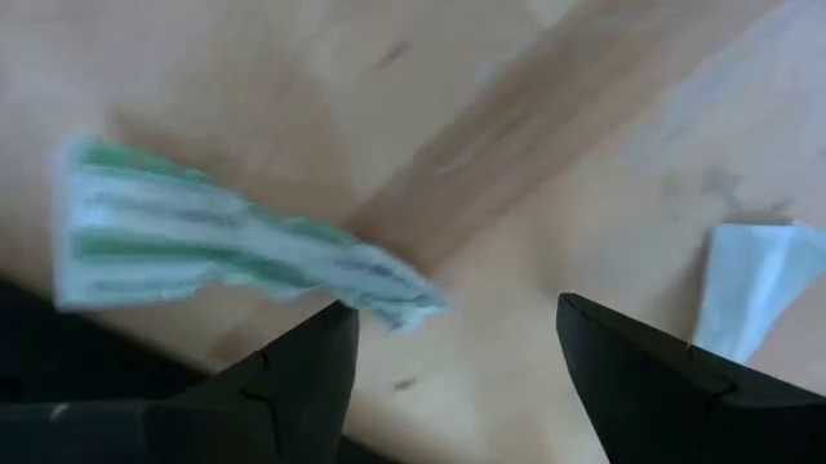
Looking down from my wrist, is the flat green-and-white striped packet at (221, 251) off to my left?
Yes
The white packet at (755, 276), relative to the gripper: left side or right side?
Right, that's it.
